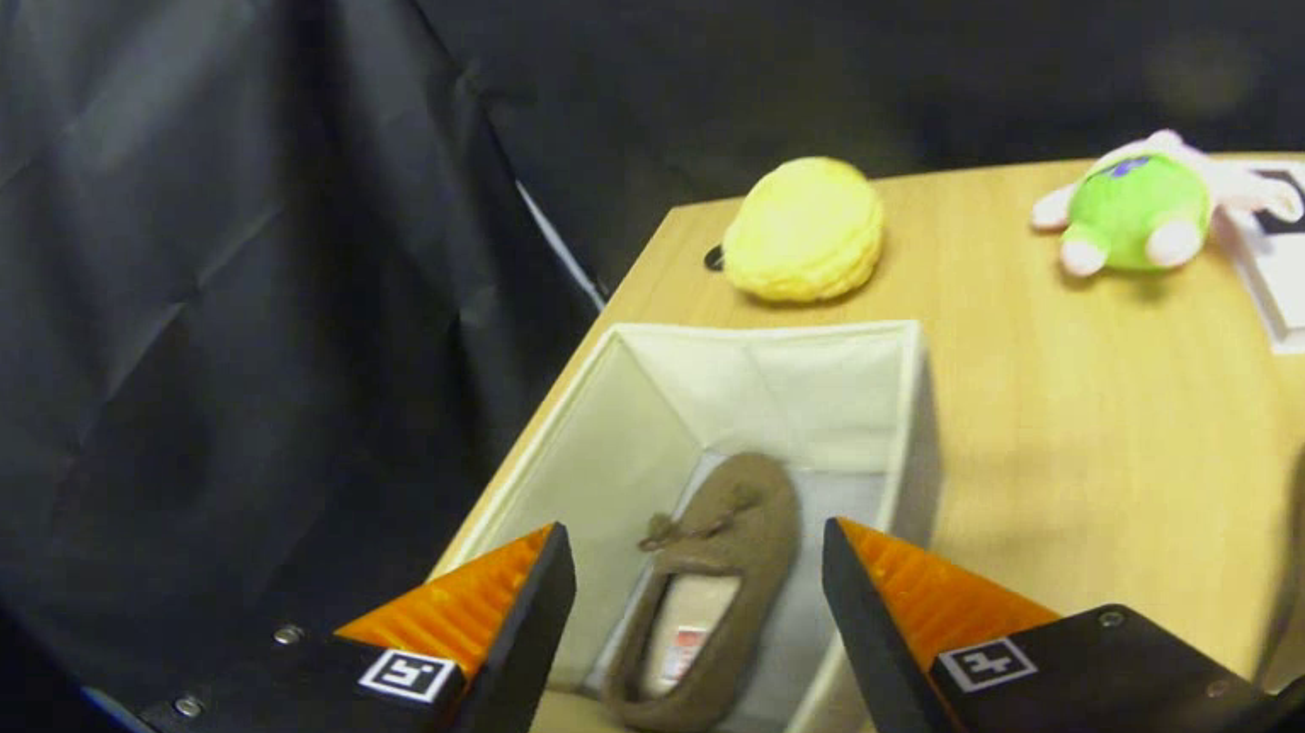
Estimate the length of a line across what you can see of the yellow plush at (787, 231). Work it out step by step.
Real size ≈ 15.3 cm
Edge pixels: (723, 231), (885, 231)
Apparent size = 885 − 723 = 162 px
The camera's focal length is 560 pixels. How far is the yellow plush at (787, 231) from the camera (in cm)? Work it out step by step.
Depth = focal length × real size ÷ apparent size = 560 × 15.3 ÷ 162 = 52.9 cm
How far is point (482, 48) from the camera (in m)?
0.84
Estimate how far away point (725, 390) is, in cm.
32.8
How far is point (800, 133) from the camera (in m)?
0.79
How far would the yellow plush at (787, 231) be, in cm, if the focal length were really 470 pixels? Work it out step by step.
Depth = focal length × real size ÷ apparent size = 470 × 15.3 ÷ 162 = 44.4 cm
